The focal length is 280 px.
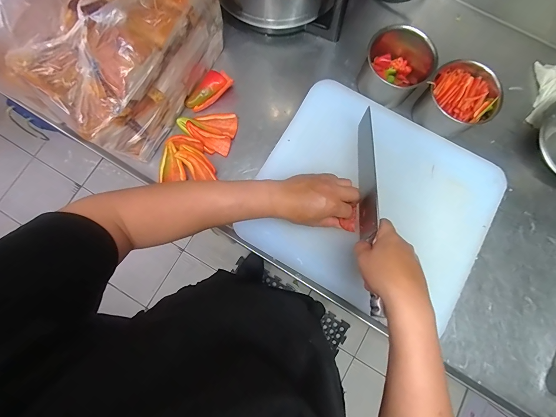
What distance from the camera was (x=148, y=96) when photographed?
43.7 centimetres

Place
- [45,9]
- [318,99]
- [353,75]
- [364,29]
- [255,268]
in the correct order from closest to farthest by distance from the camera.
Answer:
[45,9] → [318,99] → [353,75] → [364,29] → [255,268]

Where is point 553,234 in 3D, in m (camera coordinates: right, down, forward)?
(0.501, 0.046, 0.520)

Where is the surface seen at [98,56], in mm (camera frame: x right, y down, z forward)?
(-253, -213, 396)

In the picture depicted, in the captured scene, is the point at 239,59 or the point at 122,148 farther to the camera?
the point at 239,59

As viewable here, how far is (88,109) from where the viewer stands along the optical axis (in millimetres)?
406

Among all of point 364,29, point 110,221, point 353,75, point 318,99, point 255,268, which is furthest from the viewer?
point 255,268

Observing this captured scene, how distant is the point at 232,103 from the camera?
0.567 meters

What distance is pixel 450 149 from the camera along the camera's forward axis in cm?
52.1

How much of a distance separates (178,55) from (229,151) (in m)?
0.176

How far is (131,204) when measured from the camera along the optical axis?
0.341m

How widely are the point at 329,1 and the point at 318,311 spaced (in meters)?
1.062

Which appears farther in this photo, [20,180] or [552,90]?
[20,180]

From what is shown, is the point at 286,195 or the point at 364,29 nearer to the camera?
the point at 286,195

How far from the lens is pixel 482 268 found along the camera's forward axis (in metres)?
0.514

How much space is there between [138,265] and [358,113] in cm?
116.7

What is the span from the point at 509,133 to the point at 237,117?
1.765 ft

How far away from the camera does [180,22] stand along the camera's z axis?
0.423 meters

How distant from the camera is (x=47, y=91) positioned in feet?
1.303

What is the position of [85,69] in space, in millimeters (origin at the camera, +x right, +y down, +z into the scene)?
(-275, -198, 402)

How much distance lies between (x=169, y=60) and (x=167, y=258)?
3.430 ft

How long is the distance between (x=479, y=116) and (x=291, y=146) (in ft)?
1.066

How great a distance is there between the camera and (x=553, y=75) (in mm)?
559
